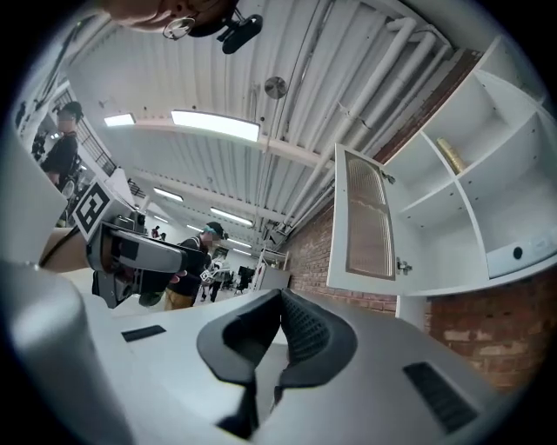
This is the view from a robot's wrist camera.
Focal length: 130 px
pixel (230,144) vs pixel (305,233) nearer: Pixel (230,144).
estimated depth of pixel (319,156): 1.84 m.
farther of pixel (278,125) and pixel (253,249): Pixel (253,249).
pixel (197,324) camera range: 0.05 m.
lens-to-pixel (207,116) distance: 1.25 m.
distance pixel (230,144) to pixel (207,116): 0.86 m.
